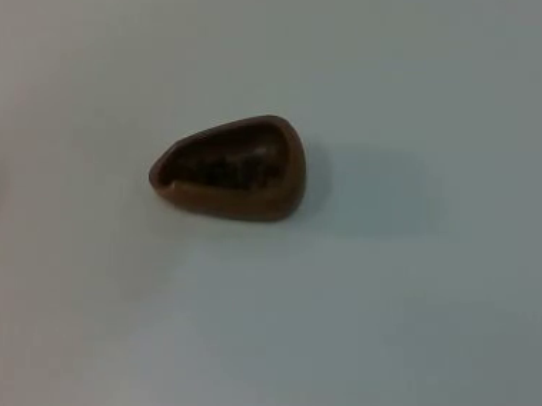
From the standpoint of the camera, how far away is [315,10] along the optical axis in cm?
66.4

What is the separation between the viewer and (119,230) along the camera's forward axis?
0.528 m

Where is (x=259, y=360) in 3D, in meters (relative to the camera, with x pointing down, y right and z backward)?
(0.083, -0.006, -0.453)

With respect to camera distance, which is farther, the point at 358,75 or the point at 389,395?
the point at 358,75

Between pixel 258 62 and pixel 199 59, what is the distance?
43 mm

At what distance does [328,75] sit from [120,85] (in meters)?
0.145

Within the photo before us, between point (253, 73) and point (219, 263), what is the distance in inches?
6.79

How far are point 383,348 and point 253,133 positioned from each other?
15.7cm

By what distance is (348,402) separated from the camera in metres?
0.429

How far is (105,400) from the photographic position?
447 millimetres

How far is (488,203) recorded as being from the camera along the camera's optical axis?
510 millimetres

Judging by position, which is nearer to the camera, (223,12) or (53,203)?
(53,203)

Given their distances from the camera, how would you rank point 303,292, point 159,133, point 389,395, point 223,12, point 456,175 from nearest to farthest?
1. point 389,395
2. point 303,292
3. point 456,175
4. point 159,133
5. point 223,12

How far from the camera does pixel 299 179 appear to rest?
1.656 ft

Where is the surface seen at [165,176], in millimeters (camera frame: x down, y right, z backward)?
(-15, -62, -521)

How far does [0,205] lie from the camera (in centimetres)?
55.4

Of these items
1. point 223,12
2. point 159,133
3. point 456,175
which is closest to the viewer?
point 456,175

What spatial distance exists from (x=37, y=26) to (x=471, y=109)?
0.335 metres

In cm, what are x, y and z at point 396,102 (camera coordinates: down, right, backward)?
(-6.8, 8.4, -58.2)

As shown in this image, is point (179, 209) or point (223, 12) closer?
point (179, 209)

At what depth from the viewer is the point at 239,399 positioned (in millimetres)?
438

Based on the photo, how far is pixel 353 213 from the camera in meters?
0.517

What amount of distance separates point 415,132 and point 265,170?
0.110m
